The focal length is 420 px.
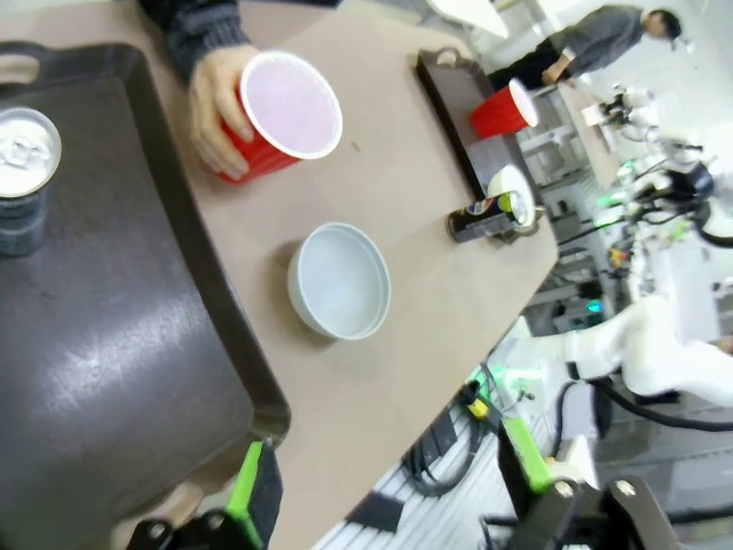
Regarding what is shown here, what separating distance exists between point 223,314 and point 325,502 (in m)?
0.215

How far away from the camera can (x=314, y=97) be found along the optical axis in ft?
1.100

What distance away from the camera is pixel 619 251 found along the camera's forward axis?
2068mm

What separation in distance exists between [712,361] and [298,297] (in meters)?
0.865

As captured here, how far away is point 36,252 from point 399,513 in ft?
2.363

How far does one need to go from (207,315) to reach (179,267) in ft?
0.162

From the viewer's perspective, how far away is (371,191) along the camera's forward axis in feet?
1.740

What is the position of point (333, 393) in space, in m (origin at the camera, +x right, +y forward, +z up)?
(-0.025, 0.428, -0.116)

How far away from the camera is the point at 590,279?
7.118 feet

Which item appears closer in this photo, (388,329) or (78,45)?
(78,45)

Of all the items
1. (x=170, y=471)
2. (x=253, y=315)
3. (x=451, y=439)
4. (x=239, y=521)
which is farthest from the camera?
(x=451, y=439)

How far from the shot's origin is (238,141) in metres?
0.315

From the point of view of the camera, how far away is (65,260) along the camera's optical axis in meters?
0.261

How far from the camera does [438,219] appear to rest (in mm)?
614

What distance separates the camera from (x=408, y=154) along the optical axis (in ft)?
1.975

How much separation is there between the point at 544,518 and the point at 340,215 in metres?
0.434

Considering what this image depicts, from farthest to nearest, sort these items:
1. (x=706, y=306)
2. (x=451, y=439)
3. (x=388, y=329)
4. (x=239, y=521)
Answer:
1. (x=706, y=306)
2. (x=451, y=439)
3. (x=388, y=329)
4. (x=239, y=521)

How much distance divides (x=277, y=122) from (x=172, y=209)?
0.390 feet

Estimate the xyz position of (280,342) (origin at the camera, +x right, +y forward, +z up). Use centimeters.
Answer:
(-7.5, 39.6, -5.6)

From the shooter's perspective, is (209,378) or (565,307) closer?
(209,378)

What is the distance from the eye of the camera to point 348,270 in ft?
1.438

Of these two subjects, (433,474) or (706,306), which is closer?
(433,474)

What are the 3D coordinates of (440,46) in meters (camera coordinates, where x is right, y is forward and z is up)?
(0.177, 0.776, 0.507)
